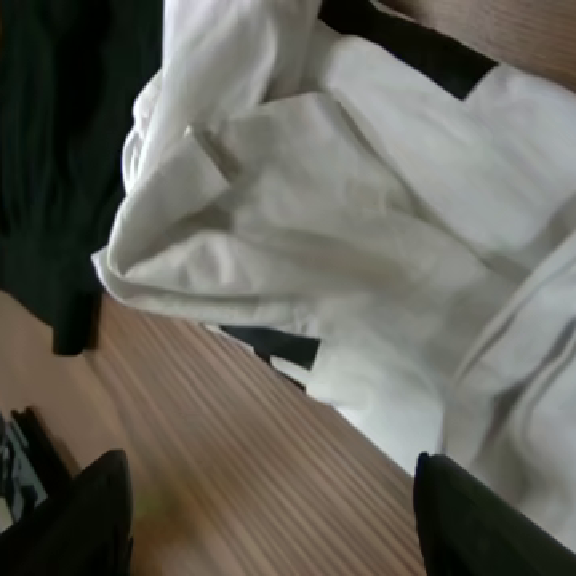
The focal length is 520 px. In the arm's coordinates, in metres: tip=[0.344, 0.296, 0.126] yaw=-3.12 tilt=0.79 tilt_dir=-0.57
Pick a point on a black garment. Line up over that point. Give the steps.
Black garment: at (77, 56)
Spot straight below the gripper: (490, 382)
Gap right in the image ≈ -0.303 m
Gap up in the image ≈ 0.197 m
Image right, in the arm's axes = (cos(yaw), sin(yaw)) = (cos(-3.12), sin(-3.12)) = (-1.000, -0.022)
Image up, in the arm's axes = (-sin(yaw), cos(yaw)) = (0.022, -1.000)
Move = gap right × image right + gap up × image up = -0.303 × (-1.000, -0.022) + 0.197 × (0.022, -1.000) = (0.307, -0.190) m
New position = tip + move = (0.344, 0.296) + (0.307, -0.190) = (0.651, 0.106) m
Length of the move = √(0.307² + (-0.190)²) = 0.361 m
Lined up before the move (within 0.02 m)? 0.361 ≥ 0.02, so no
